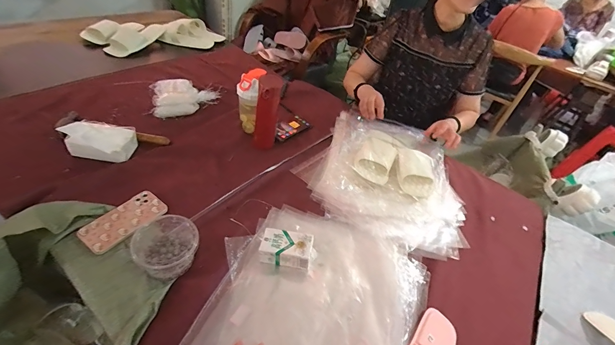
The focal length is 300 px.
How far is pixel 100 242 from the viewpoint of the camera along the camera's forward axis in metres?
0.587

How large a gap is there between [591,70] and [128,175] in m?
2.687

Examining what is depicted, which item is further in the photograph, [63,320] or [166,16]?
[166,16]

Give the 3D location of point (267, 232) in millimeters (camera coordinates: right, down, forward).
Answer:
(-87, 130, 645)

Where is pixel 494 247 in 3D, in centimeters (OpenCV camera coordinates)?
(46.8, 18.8, 74.5)

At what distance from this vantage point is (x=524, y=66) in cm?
189.2

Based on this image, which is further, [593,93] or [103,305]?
[593,93]

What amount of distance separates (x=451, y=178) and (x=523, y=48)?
4.908 ft

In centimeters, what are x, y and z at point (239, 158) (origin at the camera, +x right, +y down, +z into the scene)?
(-18.7, -4.0, 82.3)

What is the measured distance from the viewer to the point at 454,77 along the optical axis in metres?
1.036

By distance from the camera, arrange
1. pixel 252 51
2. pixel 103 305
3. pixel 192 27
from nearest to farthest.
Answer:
1. pixel 103 305
2. pixel 192 27
3. pixel 252 51

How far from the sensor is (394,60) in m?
1.054

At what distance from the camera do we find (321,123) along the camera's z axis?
3.294 ft

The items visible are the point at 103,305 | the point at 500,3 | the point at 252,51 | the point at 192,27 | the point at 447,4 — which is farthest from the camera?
the point at 500,3

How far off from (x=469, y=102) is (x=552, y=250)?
544mm

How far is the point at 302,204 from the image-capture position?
75.6cm

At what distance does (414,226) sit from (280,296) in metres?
0.391

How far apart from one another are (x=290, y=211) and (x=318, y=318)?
0.846 feet

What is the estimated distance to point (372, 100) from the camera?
0.942 meters

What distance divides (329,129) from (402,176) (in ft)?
0.954

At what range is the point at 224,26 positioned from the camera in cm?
183.0

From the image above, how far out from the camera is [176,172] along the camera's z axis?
746 millimetres

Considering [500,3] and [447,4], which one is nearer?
[447,4]
